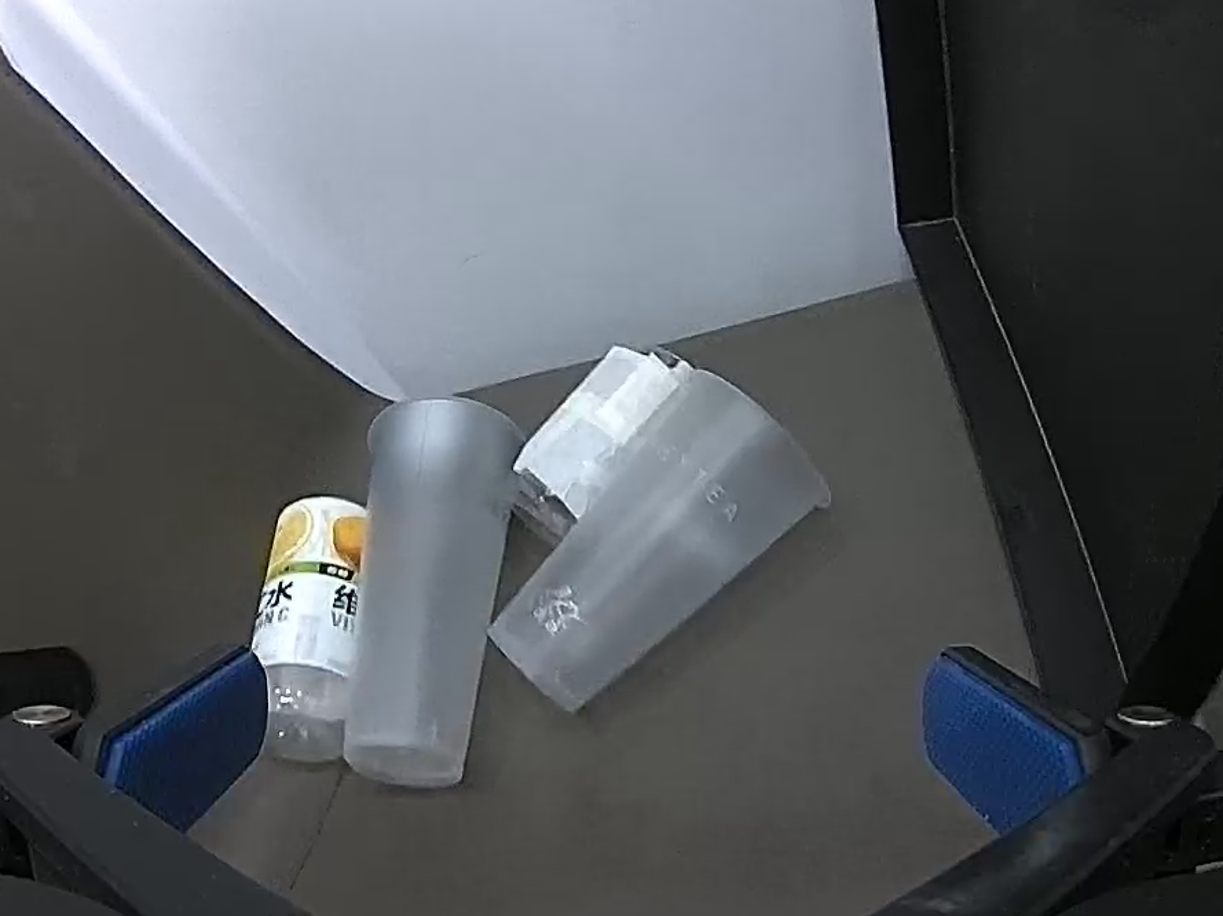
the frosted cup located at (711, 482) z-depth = 15.8 in
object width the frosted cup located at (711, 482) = 2.5 in
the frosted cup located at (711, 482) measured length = 5.5 in
